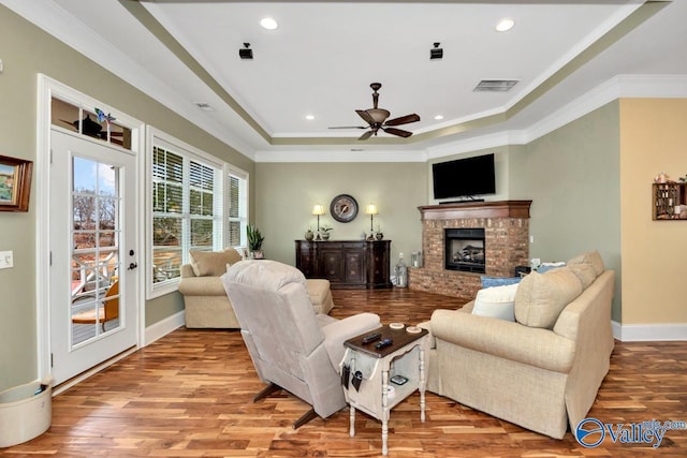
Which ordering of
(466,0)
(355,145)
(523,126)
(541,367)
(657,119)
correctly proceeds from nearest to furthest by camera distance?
(541,367), (466,0), (657,119), (523,126), (355,145)

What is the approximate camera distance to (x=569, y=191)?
4477 mm

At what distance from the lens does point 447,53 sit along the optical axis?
11.0 ft

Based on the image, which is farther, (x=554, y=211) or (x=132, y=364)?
(x=554, y=211)

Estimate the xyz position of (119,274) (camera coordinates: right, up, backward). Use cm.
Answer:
(-223, -45, -315)

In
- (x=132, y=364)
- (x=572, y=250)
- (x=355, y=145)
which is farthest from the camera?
(x=355, y=145)

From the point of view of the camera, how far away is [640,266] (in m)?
3.56

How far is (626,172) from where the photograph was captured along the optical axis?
3.58m

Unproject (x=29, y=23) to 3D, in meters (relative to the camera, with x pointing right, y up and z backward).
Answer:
(-2.22, 1.46, -2.24)

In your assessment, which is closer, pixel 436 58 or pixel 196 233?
pixel 436 58

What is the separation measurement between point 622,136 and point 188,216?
5.54 meters

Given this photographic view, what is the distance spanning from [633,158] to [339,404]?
411cm

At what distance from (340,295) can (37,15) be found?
507 cm

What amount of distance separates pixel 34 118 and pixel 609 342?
16.7ft

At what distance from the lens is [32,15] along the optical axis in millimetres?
2240

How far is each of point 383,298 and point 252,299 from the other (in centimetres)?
403

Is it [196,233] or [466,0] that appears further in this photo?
[196,233]

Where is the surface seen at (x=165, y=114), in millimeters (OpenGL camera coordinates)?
(-2150, 1390, -3830)

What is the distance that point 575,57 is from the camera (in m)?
3.33

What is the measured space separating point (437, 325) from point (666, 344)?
3.10 m

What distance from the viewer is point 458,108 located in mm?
4980

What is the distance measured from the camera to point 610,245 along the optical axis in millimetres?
3736

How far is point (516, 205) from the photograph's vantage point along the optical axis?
5422mm
